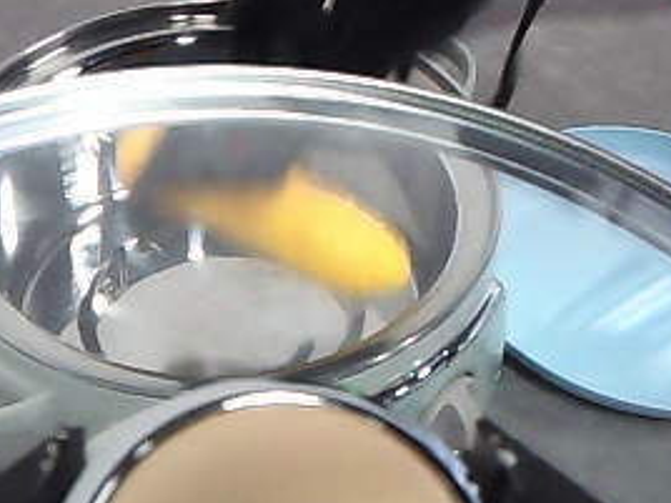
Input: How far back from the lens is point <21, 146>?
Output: 18.6 centimetres
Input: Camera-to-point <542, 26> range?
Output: 76.6 centimetres
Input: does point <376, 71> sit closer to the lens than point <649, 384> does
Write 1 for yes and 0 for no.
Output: 1
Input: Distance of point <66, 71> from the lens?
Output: 51.1 centimetres
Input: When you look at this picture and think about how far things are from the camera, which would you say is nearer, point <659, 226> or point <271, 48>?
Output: point <659, 226>
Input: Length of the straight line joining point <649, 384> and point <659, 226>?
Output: 39.5 centimetres
